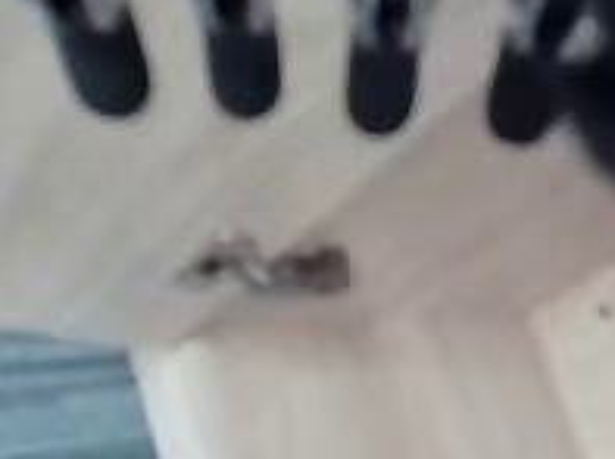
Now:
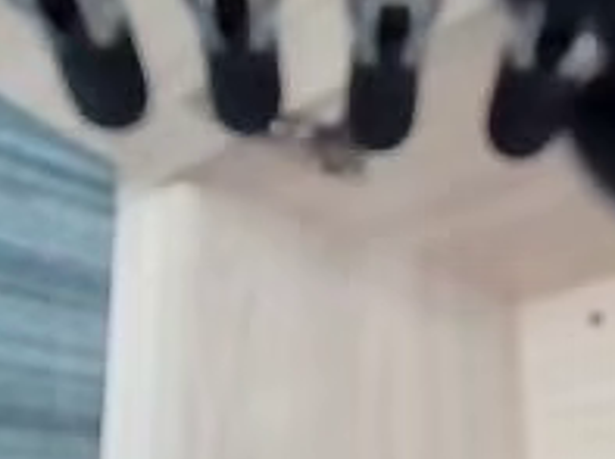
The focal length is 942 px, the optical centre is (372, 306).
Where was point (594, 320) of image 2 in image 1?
[604, 312]
